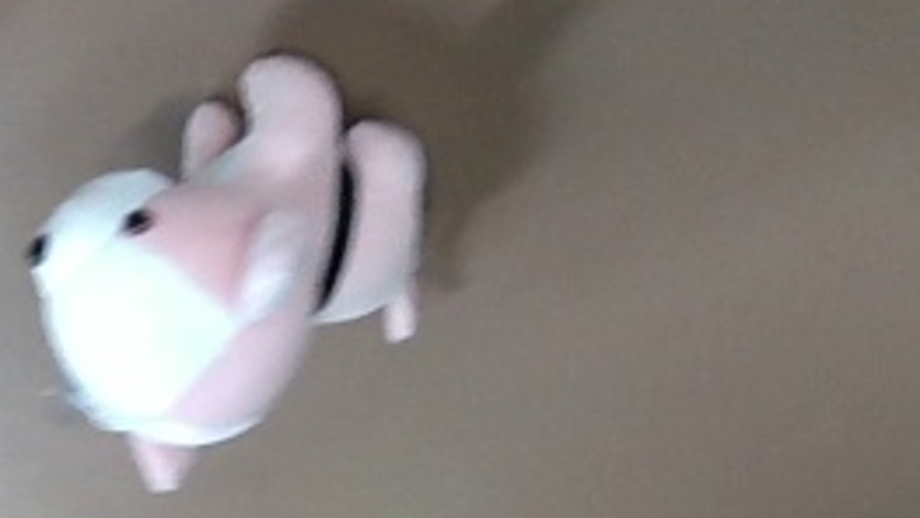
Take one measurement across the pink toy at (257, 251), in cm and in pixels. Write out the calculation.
True span ≈ 18.3 cm
Endpoints: (74, 384), (414, 139)
Span in pixels = √((414 − 74)² + (384 − 139)²) = 419 px
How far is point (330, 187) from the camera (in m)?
0.56
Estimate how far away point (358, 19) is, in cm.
56.0
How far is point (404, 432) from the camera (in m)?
0.75
